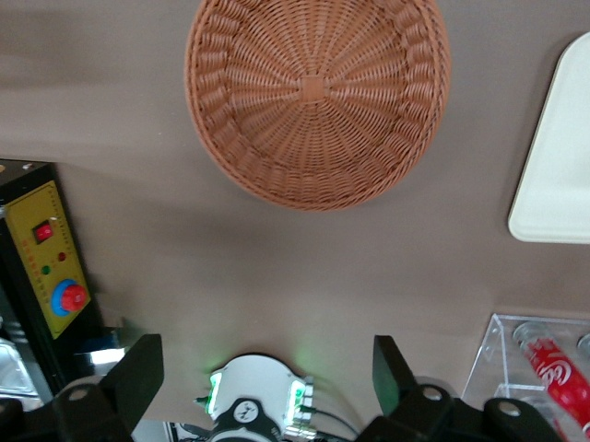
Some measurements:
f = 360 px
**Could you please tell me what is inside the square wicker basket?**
The wicker basket is actually round, and it looks empty.

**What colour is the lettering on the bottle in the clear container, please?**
White lettering

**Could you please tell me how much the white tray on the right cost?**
Sorry, the photo can't show its price.

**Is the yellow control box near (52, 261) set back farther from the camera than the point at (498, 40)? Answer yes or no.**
yes

